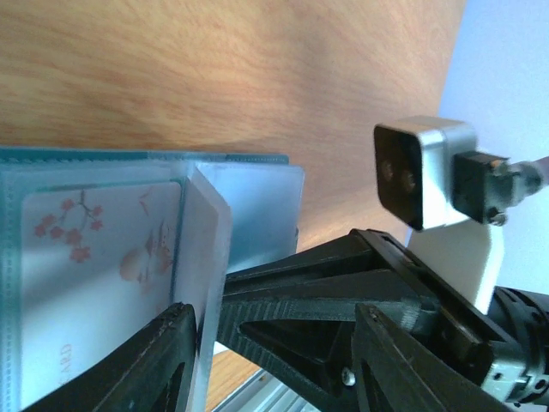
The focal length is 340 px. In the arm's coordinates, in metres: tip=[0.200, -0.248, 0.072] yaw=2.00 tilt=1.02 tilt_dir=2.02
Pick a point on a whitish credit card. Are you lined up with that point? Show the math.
Whitish credit card: pixel (103, 265)
Going straight down, the gripper lands at: (202, 289)
Error right in the picture ≈ -0.017 m
Error up in the picture ≈ 0.009 m
Picture right, in the arm's axes = (cos(yaw), sin(yaw)) = (cos(2.00), sin(2.00)) = (-0.416, 0.909)
Picture up, in the arm's axes = (-sin(yaw), cos(yaw)) = (-0.909, -0.416)
Move = error right × picture right + error up × picture up = -0.017 × (-0.416, 0.909) + 0.009 × (-0.909, -0.416) = (-0.001, -0.019) m
New position = tip + move = (0.200, -0.248) + (-0.001, -0.019) = (0.199, -0.267) m
Length of the move = √((-0.001)² + (-0.019)²) = 0.019 m
Lined up (within 0.02 m)? 0.019 < 0.02, so yes
